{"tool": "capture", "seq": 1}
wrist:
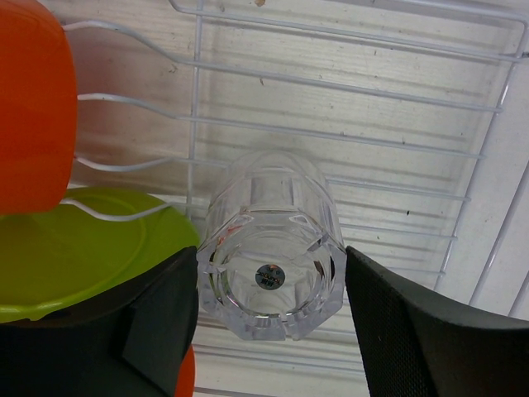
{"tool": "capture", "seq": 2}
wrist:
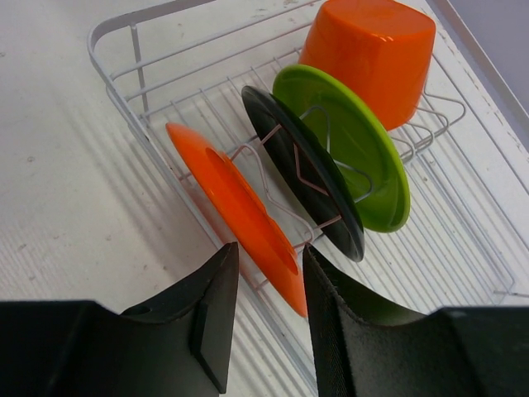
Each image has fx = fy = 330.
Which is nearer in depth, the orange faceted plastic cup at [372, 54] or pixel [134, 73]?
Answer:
orange faceted plastic cup at [372, 54]
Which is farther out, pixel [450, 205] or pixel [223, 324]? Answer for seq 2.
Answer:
pixel [450, 205]
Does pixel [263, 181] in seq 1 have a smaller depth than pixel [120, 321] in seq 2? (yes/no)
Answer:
no
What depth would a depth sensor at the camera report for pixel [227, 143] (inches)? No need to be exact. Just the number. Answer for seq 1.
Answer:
9
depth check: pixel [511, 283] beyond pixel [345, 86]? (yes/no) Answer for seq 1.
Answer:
yes
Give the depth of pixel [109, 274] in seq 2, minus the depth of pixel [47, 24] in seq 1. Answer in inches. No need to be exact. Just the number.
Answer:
4
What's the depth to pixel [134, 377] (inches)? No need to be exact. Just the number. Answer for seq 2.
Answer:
2
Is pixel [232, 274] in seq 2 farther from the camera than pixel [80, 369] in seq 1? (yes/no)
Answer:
yes
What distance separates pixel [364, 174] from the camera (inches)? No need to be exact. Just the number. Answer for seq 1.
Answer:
9
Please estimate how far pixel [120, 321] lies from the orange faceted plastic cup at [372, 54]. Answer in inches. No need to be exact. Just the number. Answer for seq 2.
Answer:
10
